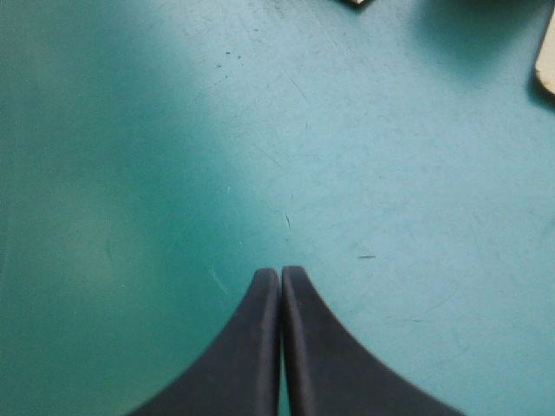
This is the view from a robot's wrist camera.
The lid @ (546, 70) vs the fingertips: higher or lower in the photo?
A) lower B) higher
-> B
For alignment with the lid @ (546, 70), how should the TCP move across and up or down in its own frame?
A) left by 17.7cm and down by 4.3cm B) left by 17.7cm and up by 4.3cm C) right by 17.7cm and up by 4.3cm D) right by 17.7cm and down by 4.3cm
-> C
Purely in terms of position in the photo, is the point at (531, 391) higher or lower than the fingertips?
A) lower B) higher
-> A
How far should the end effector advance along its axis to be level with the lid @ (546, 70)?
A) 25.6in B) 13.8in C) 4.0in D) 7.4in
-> D
